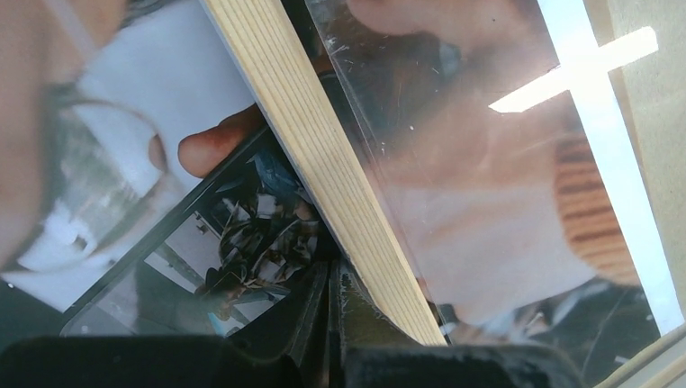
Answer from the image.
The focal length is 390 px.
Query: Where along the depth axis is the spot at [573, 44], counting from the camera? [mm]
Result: It's 153 mm away.
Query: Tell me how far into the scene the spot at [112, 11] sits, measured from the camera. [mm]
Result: Depth: 110 mm.
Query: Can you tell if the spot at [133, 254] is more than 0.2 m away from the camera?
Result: No
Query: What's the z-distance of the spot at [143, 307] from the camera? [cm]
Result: Around 13.5 cm.
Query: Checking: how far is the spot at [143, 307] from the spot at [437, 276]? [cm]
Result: My estimate is 11.5 cm.
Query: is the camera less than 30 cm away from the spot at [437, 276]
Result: Yes
